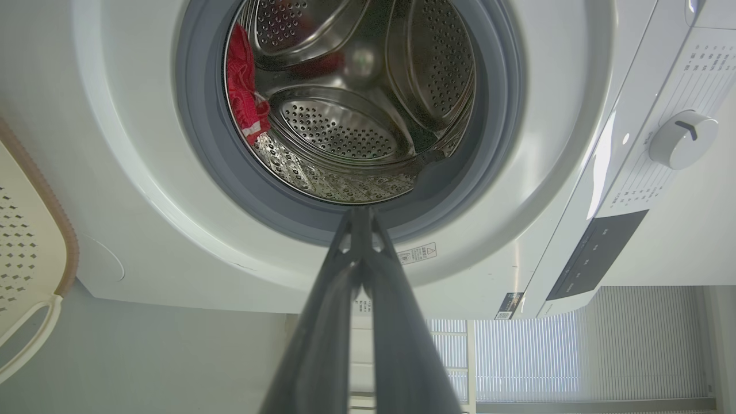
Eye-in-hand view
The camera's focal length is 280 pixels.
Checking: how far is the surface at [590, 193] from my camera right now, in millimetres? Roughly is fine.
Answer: 308 millimetres
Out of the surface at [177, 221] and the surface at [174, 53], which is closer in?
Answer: the surface at [174, 53]
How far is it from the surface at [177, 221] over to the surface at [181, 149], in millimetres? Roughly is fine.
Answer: 102 millimetres
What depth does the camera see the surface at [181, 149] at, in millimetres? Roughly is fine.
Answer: 322 millimetres
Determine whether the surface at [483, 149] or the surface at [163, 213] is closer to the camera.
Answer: the surface at [483, 149]
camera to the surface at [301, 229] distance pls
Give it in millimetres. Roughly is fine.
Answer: 378 millimetres
